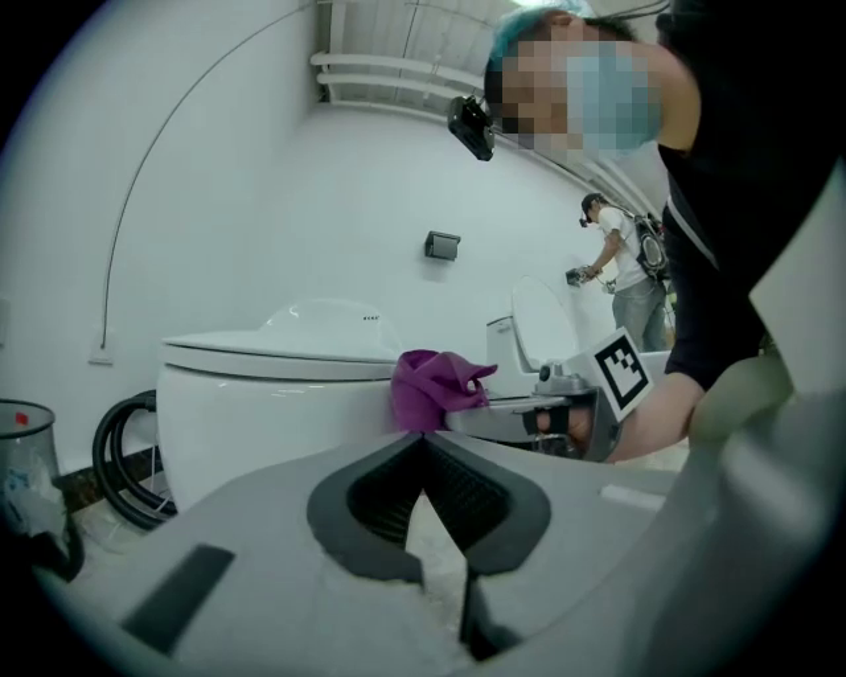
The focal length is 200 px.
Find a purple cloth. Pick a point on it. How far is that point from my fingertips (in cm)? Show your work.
Where the fingertips would meet: at (436, 426), depth ≈ 11.0 cm
Purple cloth: at (430, 384), depth ≈ 16.6 cm
Ahead = object depth - fingertip depth = 16.6 - 11.0 = 5.6 cm
Right of the fingertips ≈ -0.2 cm
Down from the fingertips ≈ -1.2 cm
Total distance = √(ahead² + right² + down²) = √(5.6² + (-0.2)² + (-1.2)²) = 5.7 cm
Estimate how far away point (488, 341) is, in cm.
84.8
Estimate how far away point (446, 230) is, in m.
1.108
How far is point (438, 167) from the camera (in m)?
1.185
